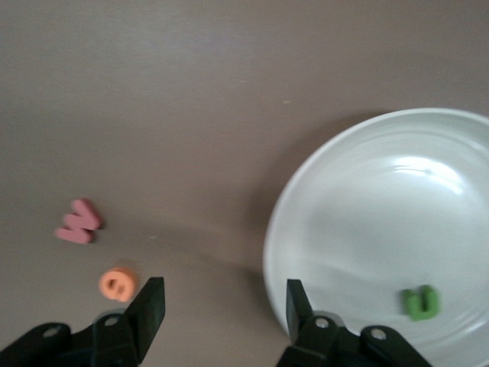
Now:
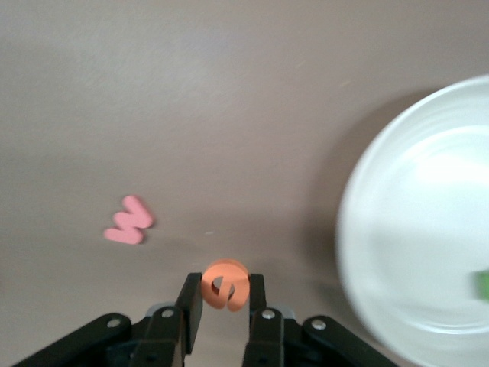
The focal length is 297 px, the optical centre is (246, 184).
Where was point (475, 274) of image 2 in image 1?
[402, 292]
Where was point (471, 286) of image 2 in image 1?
[398, 303]
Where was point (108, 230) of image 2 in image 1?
[58, 230]
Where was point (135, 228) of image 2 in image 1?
[83, 229]
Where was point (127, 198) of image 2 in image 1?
[75, 201]
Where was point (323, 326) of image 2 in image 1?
on the gripper
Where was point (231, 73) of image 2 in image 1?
[176, 86]
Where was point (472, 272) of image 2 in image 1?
[400, 290]
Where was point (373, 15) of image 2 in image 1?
[319, 35]
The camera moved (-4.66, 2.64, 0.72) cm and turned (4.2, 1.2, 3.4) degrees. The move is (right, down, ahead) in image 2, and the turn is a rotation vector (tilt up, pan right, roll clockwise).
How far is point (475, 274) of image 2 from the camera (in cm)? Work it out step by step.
In image 1: (402, 292)
Lens distortion: small
Without the rotation = (402, 292) rotated by (-4.2, -1.2, -3.4) degrees = (405, 306)
Disparity in x = 405 − 475 = -70 px
Pixels from centre = 405 − 246 = 159 px
Depth = (focal length × move right − pixels from centre × move ahead) / disparity = (297 × (-4.66) − 159 × 0.72) / (-70) = (-1384.02 − 114.48) / (-70) = -1498.5 / (-70) = 21.4 cm
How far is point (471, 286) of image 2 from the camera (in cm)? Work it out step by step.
In image 1: (398, 303)
Lens distortion: small
Without the rotation = (398, 303) rotated by (-4.2, -1.2, -3.4) degrees = (402, 318)
Disparity in x = 402 − 471 = -69 px
Pixels from centre = 402 − 246 = 156 px
Depth = (focal length × move right − pixels from centre × move ahead) / disparity = (297 × (-4.66) − 156 × 0.72) / (-69) = (-1384.02 − 112.32) / (-69) = -1496.34 / (-69) = 21.7 cm
